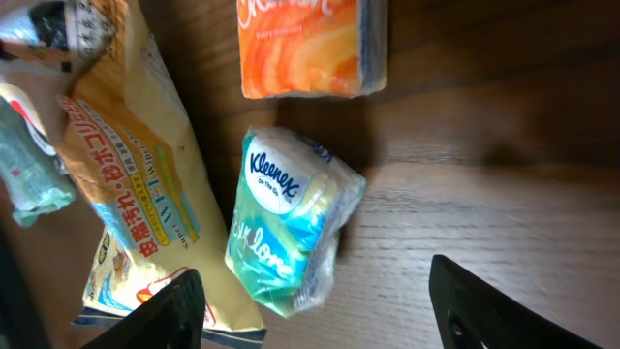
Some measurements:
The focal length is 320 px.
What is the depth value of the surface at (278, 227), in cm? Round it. 12 centimeters.
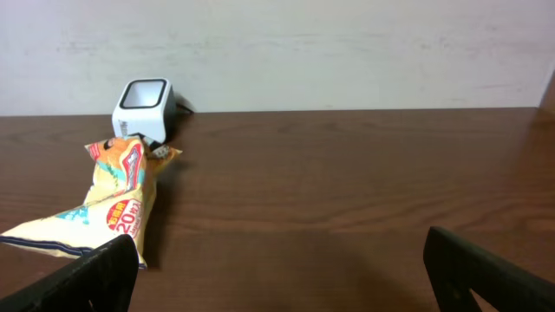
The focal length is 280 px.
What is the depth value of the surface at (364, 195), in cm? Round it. 37 centimeters.
